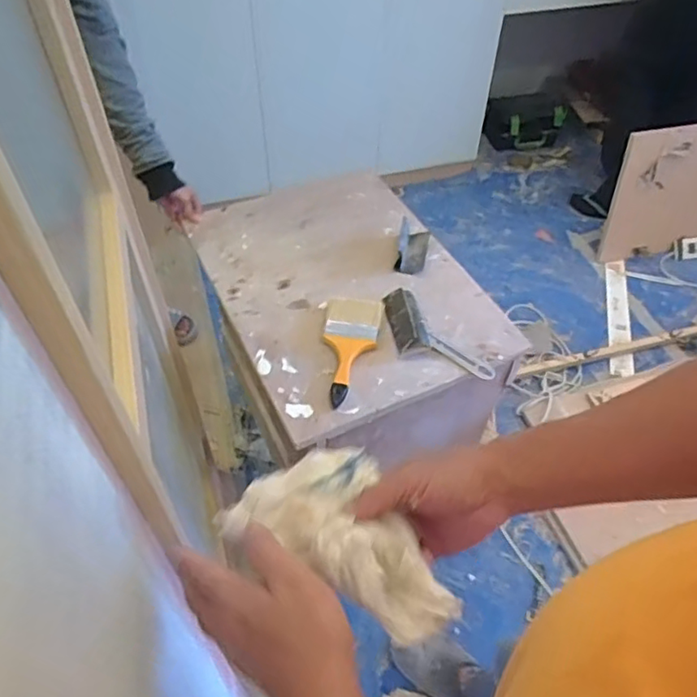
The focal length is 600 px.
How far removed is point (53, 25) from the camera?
65.9 centimetres

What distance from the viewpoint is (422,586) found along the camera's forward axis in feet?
1.348

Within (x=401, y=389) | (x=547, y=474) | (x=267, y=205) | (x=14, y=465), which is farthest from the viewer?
(x=267, y=205)

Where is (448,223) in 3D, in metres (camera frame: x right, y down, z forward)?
(0.365, -0.453, 2.187)

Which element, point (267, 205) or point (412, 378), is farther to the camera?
point (267, 205)

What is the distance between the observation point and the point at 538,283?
1.998m

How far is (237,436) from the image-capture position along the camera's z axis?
4.959 ft

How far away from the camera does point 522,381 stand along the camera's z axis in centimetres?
168.3

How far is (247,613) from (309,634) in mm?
44

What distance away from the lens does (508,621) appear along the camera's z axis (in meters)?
1.287

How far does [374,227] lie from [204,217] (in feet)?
1.139

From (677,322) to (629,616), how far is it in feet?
6.212

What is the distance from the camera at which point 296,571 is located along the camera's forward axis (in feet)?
1.252

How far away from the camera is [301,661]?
0.345m

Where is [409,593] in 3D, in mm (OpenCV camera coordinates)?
(41, 167, 409)

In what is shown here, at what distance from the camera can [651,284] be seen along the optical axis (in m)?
2.001

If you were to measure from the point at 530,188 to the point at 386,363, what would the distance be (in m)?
1.674

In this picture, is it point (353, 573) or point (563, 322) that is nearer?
point (353, 573)

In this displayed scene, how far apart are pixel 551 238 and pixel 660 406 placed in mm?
1887

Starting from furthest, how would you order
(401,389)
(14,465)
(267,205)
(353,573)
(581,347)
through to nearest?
(581,347) → (267,205) → (401,389) → (353,573) → (14,465)

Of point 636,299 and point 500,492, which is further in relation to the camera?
point 636,299

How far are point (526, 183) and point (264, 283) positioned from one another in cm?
164.4

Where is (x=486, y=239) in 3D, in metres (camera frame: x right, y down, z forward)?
(0.492, -0.390, 2.149)
